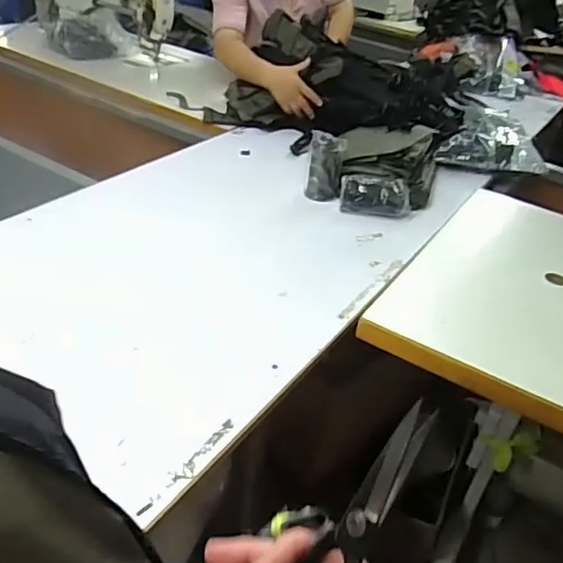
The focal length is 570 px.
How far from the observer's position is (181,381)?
2.451ft

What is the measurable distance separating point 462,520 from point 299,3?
140.4 centimetres

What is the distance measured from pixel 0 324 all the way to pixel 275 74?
918mm

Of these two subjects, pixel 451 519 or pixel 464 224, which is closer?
pixel 464 224

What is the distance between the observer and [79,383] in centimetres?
71.8

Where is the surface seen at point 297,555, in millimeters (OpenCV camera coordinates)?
(8, 143, 298)

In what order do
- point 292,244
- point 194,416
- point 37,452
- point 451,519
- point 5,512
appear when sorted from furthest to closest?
point 451,519, point 292,244, point 194,416, point 37,452, point 5,512

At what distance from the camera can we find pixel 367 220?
1140 millimetres

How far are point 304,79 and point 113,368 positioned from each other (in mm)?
933

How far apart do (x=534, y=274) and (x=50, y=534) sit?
938mm

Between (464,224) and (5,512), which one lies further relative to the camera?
(464,224)

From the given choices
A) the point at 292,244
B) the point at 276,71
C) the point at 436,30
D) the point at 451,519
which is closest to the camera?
the point at 292,244

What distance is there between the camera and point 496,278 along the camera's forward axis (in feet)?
3.353

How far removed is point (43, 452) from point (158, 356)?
0.545m

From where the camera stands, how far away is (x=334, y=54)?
141.9cm

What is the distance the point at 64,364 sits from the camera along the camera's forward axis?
0.756 metres

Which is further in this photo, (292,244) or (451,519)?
(451,519)

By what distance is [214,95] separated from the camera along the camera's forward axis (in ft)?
5.102

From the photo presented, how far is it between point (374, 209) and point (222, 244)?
0.311 meters

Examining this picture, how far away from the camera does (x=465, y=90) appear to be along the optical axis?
6.077 ft

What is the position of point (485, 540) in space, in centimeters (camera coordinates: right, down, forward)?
(47.3, 60.2, 132.6)

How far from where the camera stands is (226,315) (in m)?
0.876

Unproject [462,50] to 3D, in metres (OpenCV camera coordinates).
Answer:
(0.615, -0.786, 1.970)
